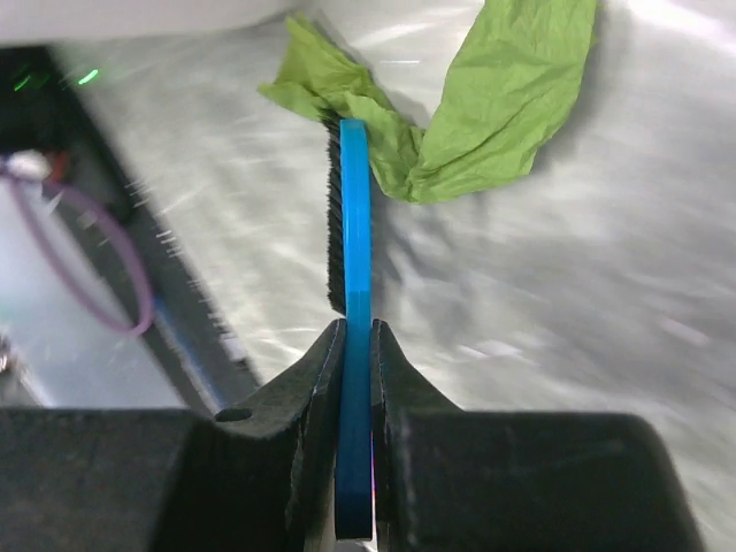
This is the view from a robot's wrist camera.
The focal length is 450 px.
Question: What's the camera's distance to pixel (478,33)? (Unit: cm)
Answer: 13.8 centimeters

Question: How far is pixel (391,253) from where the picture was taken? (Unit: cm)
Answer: 21.1 centimeters

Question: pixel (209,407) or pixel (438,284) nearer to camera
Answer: pixel (438,284)

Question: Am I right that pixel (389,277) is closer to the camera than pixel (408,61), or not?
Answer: no

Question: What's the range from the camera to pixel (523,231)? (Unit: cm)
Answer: 17.3 centimeters

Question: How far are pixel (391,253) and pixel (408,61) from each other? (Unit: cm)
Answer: 8.2 centimeters

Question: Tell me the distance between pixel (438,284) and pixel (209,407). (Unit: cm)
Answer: 25.4 centimeters

